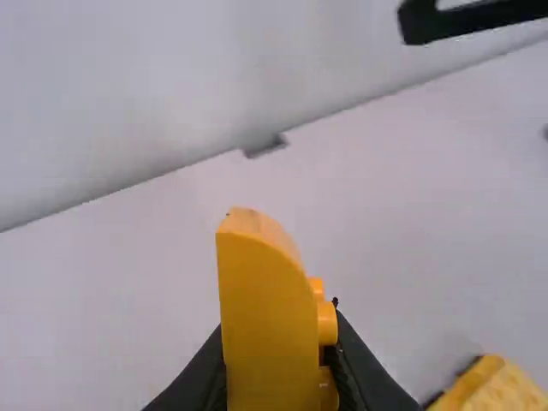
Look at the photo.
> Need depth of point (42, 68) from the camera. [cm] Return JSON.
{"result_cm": 31.7}
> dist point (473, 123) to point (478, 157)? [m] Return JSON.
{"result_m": 0.083}
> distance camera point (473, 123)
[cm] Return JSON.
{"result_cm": 50.9}
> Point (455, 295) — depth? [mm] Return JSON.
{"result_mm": 325}
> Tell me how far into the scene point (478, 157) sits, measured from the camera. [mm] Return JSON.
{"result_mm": 458}
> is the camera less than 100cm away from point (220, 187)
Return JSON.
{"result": true}
